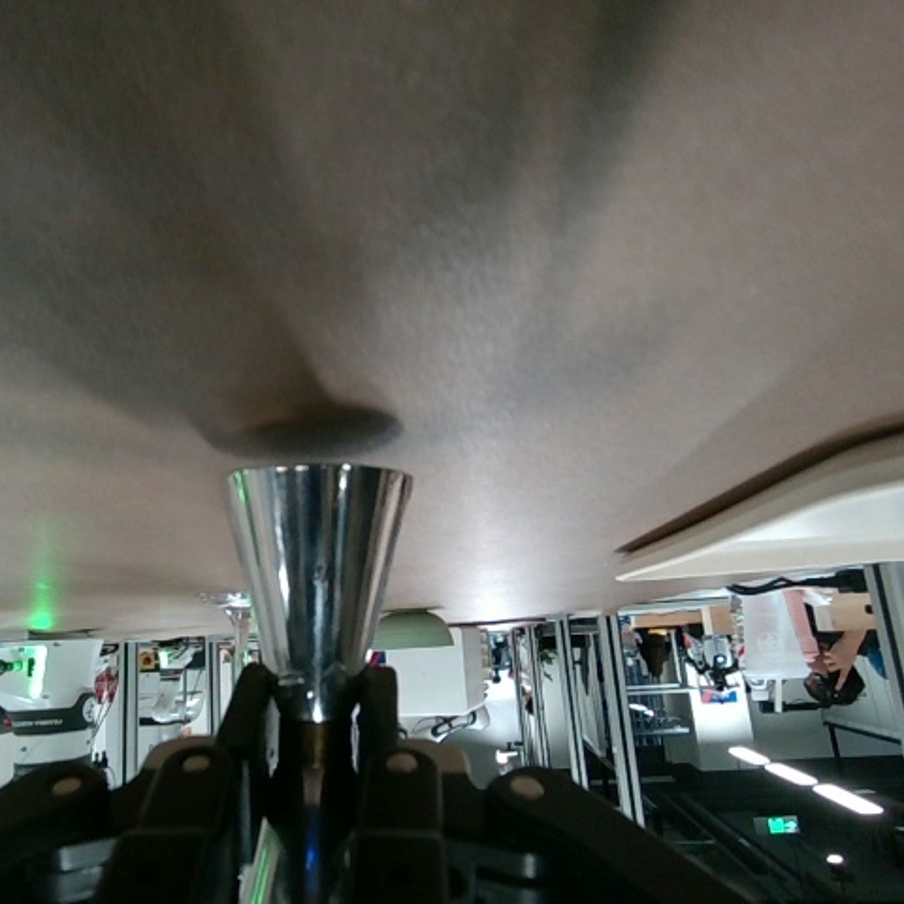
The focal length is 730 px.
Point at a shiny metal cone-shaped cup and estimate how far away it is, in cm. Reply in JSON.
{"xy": [315, 526], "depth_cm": 13.7}
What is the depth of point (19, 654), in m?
1.102
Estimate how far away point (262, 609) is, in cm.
14.6
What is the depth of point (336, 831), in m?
0.132
